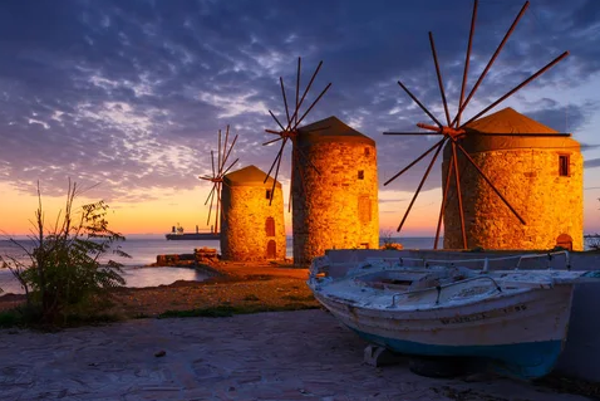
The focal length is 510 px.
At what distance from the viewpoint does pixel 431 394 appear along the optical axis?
470 cm

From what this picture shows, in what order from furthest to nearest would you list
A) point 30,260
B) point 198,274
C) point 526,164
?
point 198,274, point 526,164, point 30,260

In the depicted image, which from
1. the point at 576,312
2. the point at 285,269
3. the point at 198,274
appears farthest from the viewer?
the point at 198,274

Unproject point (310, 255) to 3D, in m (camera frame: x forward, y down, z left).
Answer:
(22.31, 2.45, -0.47)

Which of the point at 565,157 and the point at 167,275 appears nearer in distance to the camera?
the point at 565,157

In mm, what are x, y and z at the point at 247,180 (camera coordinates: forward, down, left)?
(31220, -1221, 3206)

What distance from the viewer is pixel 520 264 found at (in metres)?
5.77

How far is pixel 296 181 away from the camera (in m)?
22.5

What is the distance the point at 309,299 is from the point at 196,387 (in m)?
7.31

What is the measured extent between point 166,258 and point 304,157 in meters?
22.6

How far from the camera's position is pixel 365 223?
2236 cm

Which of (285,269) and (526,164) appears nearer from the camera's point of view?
(526,164)

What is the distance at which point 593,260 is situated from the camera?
5.16 meters

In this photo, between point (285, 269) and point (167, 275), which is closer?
point (285, 269)

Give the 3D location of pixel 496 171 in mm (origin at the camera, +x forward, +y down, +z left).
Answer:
(14889, -844, -5789)

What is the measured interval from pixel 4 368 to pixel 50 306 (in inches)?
114

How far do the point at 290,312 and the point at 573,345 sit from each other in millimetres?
5749

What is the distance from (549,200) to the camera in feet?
48.8

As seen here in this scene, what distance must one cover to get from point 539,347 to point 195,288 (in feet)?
39.6

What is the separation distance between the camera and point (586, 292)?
4949mm

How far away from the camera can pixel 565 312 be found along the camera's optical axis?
4132 mm

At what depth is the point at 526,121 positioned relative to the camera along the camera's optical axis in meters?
15.9

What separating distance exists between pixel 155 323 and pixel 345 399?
5016 millimetres
